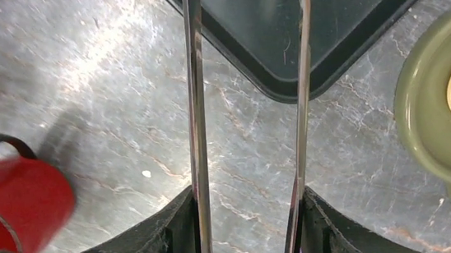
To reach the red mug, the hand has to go left.
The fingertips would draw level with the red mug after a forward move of 4.9 cm.
